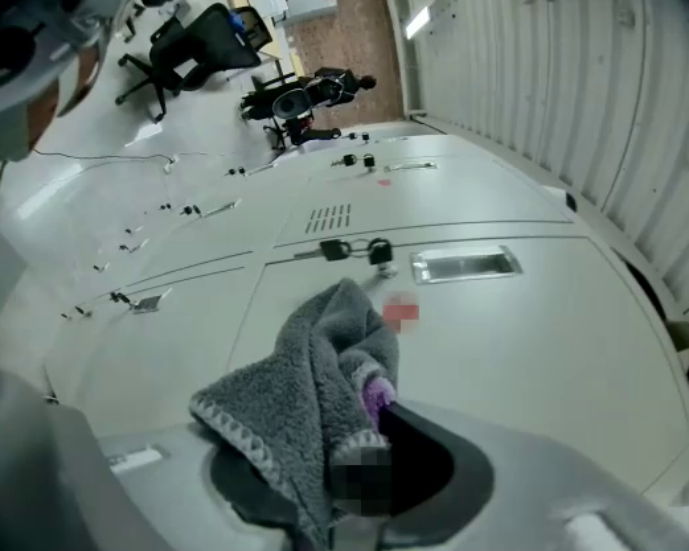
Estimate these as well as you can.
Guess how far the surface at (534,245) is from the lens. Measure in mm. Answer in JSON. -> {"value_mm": 166}
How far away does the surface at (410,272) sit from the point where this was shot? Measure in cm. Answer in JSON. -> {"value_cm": 17.7}
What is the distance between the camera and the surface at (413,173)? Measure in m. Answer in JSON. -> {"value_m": 0.343}
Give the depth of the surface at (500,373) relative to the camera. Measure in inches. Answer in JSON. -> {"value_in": 3.9}
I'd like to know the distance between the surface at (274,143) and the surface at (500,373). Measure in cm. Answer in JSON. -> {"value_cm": 412.7}
